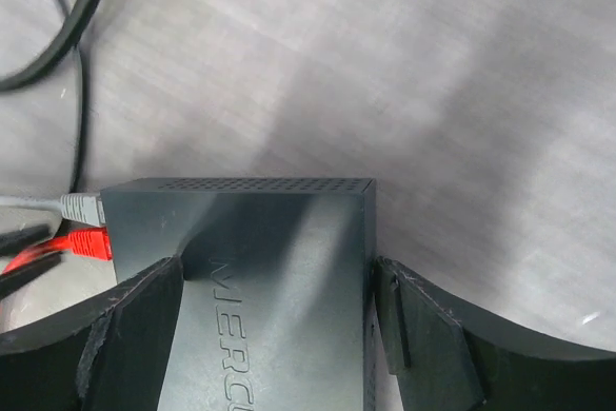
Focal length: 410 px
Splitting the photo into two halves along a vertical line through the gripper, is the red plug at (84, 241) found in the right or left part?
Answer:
left
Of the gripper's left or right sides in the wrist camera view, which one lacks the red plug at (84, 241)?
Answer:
right
